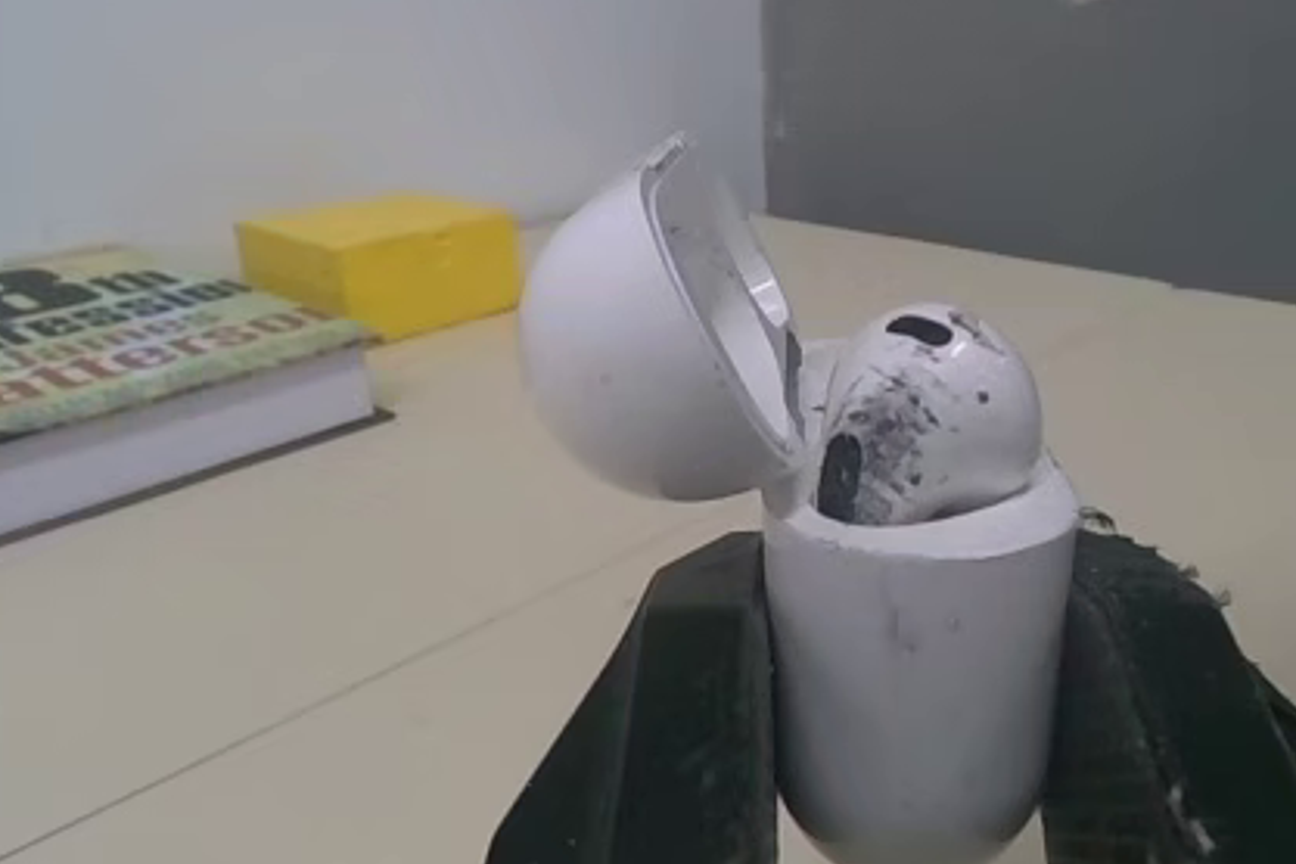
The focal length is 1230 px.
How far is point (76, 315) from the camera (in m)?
0.481
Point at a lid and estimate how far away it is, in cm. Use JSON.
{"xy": [657, 315], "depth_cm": 6.6}
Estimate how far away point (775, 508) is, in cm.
7.6
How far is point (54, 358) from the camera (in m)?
0.432
